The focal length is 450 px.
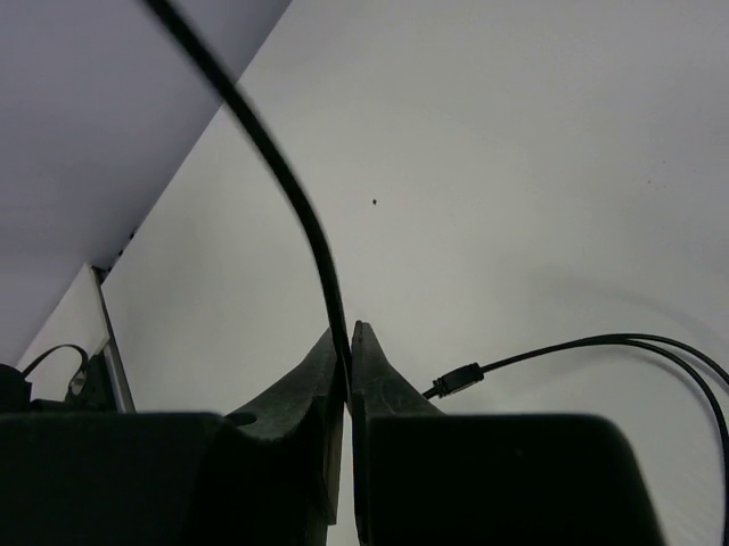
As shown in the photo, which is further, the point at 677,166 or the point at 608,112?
the point at 608,112

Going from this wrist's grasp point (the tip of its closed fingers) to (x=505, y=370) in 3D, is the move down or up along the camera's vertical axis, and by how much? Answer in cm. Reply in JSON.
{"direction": "down", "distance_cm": 2.9}

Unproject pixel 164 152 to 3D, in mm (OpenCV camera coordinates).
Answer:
(-279, -171, 618)

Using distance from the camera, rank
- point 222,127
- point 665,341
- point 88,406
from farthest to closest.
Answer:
point 222,127, point 88,406, point 665,341

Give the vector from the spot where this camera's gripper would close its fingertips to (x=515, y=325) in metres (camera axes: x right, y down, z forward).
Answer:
(0.083, 0.007, 0.085)

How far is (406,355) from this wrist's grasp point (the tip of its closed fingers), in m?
0.126

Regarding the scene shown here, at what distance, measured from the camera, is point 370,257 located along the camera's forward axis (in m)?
0.313

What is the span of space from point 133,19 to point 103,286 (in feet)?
1.068

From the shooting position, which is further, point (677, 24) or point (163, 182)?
point (163, 182)

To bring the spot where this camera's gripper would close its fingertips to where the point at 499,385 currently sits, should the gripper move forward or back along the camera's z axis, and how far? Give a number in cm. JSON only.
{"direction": "forward", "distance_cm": 7.9}

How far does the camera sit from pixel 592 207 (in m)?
0.231

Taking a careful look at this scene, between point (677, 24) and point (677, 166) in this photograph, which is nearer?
point (677, 166)

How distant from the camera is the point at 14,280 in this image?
0.611 m

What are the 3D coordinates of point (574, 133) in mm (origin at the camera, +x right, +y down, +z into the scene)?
(117, -81, 252)

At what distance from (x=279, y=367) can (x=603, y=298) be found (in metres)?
0.218

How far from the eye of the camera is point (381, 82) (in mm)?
377

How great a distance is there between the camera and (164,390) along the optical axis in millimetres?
408

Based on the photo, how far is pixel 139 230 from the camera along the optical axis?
0.570m

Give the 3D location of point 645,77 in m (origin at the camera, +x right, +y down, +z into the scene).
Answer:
(0.149, -0.107, 0.239)

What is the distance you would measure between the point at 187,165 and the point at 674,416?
545mm

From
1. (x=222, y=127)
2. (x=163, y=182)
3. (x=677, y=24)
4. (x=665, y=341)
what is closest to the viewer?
(x=665, y=341)

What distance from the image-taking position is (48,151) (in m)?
0.551

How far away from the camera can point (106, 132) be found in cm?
57.2

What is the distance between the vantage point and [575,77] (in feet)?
0.868

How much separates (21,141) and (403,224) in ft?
1.669

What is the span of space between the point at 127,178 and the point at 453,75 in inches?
19.11

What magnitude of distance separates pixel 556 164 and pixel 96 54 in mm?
542
